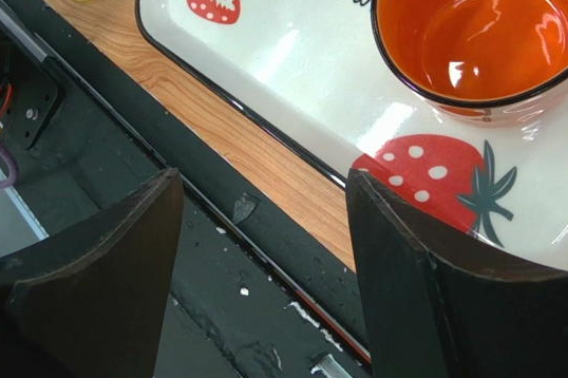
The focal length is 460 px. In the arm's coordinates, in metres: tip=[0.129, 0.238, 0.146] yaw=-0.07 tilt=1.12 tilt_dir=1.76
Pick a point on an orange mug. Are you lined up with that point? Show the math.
Orange mug: at (496, 3)
Going straight down, the gripper lands at: (374, 191)
Offset right in the image ≈ 0.074 m
Offset up in the image ≈ 0.098 m
Image right, in the arm's axes = (cos(yaw), sin(yaw)) = (cos(-0.07), sin(-0.07)) = (0.998, -0.070)
Image up, in the arm's axes = (-sin(yaw), cos(yaw)) = (0.070, 0.998)
Move = offset right × image right + offset up × image up = 0.074 × (0.998, -0.070) + 0.098 × (0.070, 0.998) = (0.081, 0.093) m
New position = tip + move = (0.129, 0.238) + (0.081, 0.093) = (0.210, 0.331) m
Distance to move = √(0.081² + 0.093²) = 0.123 m
Lined up (within 0.02 m)? 0.123 ≥ 0.02, so no
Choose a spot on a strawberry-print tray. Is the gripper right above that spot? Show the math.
Strawberry-print tray: at (552, 185)
Going straight down, the gripper lands at: (374, 191)
Offset right in the image ≈ 0.090 m
Offset up in the image ≈ 0.000 m
Image right, in the arm's axes = (cos(yaw), sin(yaw)) = (cos(-0.07), sin(-0.07)) = (0.998, -0.070)
Image up, in the arm's axes = (-sin(yaw), cos(yaw)) = (0.070, 0.998)
Move = offset right × image right + offset up × image up = 0.090 × (0.998, -0.070) + 0.000 × (0.070, 0.998) = (0.090, -0.006) m
New position = tip + move = (0.129, 0.238) + (0.090, -0.006) = (0.219, 0.232) m
Distance to move = √(0.090² + (-0.006)²) = 0.090 m
Lined up (within 0.02 m)? 0.090 ≥ 0.02, so no
